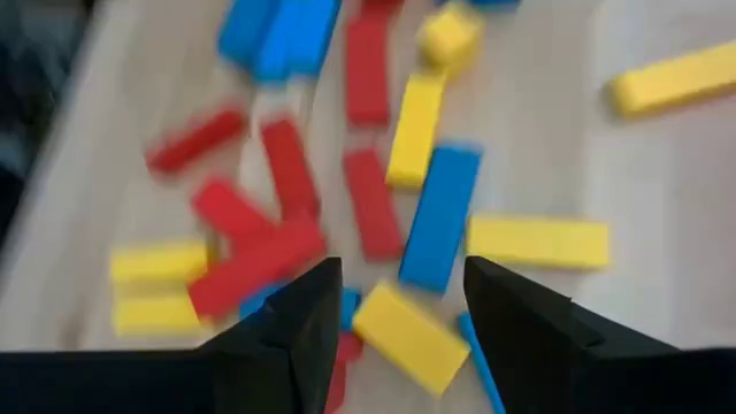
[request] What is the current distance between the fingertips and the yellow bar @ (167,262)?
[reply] roughly 7.9in
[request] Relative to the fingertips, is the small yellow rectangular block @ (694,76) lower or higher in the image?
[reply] higher
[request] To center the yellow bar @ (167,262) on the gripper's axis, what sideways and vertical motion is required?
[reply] left: 5.7in, then down: 2.5in
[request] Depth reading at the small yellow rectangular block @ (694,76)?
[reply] roughly 8.4in
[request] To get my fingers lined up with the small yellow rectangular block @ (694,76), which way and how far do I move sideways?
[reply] right: 7.0in
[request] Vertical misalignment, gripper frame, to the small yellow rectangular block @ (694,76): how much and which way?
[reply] up: 2.1in
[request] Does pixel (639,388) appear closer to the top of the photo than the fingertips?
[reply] no
